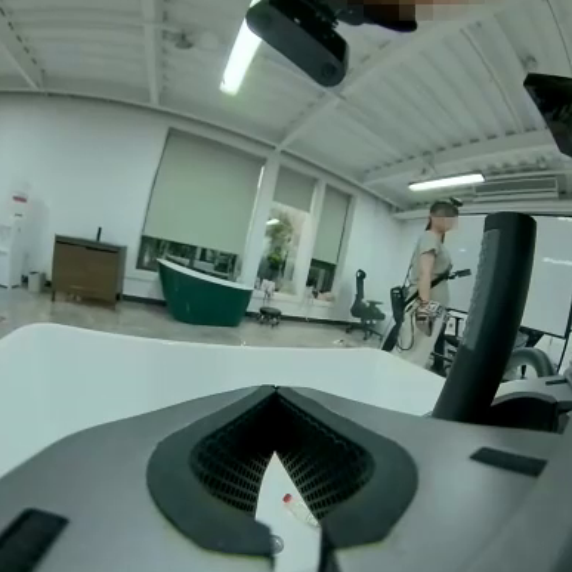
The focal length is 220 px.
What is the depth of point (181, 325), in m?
2.39
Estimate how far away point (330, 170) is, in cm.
369.0
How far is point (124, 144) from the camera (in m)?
2.43
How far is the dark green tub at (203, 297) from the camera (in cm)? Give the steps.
True size ≈ 105.8 cm
Edge pixels: (161, 285), (245, 314)
Size in pixels = √((245 - 161)² + (314 - 285)²) = 89 px
Distance = focal length × true size / size in pixels = 220 × 105.8 / 89 = 261.5 cm
